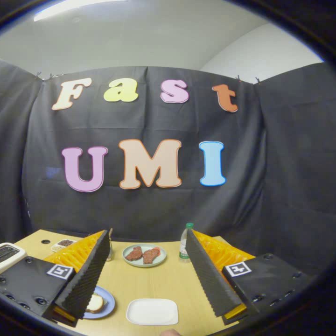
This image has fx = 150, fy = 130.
The image puts the pale green plate at [130, 259] at a depth of 538 millimeters.
From the lens, the wooden table at [170, 282] is about 408 millimeters away.
The z-distance from the camera to the point at [212, 151] is 879 millimeters.
The estimated distance from the point at [87, 152] to the pale green plate at [130, 259] is 684 millimeters.
Looking at the point at [250, 97] and the point at [23, 186], what sits nearer the lens is the point at [23, 186].
The point at [103, 93] sits deeper in the scene than the point at [122, 255], by 246 millimeters.
Seen from the camera, the point at [46, 238] lies at a depth of 551 millimeters.
The distance between the camera and the point at [87, 152] comes out to 781 millimeters.
